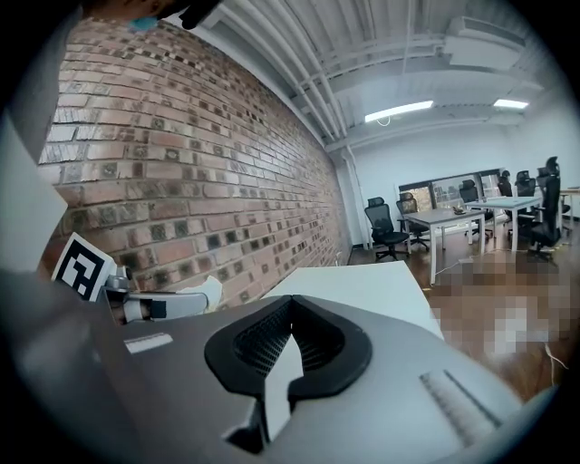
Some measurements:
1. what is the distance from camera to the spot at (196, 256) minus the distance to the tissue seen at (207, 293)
20.2 cm
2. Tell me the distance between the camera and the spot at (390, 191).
283.2 cm
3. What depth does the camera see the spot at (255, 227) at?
61.6 cm
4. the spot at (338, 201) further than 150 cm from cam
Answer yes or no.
yes
